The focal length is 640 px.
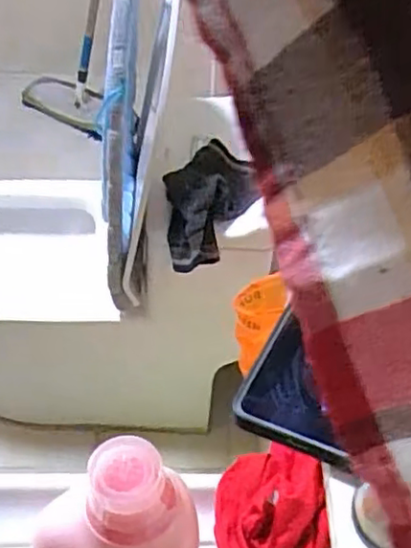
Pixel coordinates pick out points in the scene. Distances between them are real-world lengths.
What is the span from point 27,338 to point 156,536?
86.7cm

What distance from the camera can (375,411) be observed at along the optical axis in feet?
0.399

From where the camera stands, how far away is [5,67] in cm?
226.5

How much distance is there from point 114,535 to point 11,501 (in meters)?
0.234

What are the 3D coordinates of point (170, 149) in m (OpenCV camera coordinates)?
(-0.063, -0.216, 1.250)

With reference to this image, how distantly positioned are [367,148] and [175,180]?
0.962 metres

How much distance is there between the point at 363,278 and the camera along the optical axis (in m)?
0.112

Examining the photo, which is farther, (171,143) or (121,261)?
(171,143)

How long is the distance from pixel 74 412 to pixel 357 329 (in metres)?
1.358

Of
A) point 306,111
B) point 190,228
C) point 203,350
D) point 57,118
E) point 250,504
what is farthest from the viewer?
point 57,118

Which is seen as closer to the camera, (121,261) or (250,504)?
(250,504)

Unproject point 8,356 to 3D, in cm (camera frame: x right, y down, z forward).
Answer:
(-38.1, 16.5, 124.5)

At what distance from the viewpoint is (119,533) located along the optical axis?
38.1 centimetres

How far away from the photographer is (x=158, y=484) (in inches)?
14.36

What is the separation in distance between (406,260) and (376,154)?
0.018 m

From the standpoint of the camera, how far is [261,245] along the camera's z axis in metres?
1.033

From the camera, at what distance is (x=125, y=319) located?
3.817 ft

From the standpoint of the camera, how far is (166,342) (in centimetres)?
121.8

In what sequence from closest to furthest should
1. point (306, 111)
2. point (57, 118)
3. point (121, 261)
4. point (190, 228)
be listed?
point (306, 111), point (190, 228), point (121, 261), point (57, 118)

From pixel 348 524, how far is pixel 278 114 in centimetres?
24.8

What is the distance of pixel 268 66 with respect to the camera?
11.8cm

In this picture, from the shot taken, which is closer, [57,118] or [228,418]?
[228,418]

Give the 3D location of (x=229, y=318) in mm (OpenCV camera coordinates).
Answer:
(44, 86, 1180)
